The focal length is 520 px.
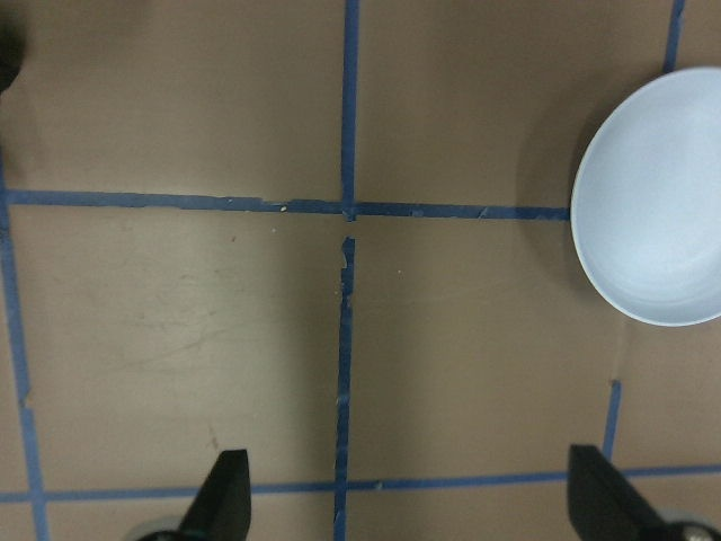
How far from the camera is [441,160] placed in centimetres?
39.3

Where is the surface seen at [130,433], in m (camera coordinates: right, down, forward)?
(-0.184, 0.126, 0.411)

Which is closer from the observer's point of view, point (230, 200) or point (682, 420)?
point (230, 200)

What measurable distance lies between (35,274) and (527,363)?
388 millimetres

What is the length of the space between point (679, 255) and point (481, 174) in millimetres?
188

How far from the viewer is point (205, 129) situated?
0.366 m

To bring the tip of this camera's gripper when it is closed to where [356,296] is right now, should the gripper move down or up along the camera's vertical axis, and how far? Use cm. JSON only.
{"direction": "up", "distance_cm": 3.8}

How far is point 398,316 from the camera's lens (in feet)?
1.370

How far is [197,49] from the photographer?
13.90 inches

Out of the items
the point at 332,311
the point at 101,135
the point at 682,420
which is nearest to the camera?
the point at 101,135

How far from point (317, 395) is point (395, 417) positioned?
0.070 meters

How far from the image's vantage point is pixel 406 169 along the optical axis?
391 millimetres

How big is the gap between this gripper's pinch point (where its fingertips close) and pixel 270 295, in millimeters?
257

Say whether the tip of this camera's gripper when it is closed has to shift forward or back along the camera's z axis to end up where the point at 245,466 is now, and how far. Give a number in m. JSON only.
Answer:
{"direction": "back", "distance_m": 0.019}

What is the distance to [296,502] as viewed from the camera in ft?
1.458

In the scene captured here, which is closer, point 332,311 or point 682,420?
point 332,311

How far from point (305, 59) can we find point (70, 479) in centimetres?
37.0

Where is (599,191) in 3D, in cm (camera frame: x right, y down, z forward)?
(18.6, -6.4, 41.0)

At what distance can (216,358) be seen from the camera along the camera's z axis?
0.406 meters

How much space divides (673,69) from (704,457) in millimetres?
352

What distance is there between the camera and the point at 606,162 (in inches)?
15.95

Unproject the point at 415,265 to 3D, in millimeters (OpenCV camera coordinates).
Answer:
(40, -6, 410)

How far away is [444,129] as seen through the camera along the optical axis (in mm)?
388

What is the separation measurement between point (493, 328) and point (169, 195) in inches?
10.72

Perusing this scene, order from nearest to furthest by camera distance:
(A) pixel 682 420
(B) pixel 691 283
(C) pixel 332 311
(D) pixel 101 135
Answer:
1. (D) pixel 101 135
2. (C) pixel 332 311
3. (B) pixel 691 283
4. (A) pixel 682 420

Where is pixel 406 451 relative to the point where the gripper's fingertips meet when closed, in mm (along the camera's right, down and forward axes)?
(24, 95, 287)

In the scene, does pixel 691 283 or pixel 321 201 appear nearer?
pixel 321 201
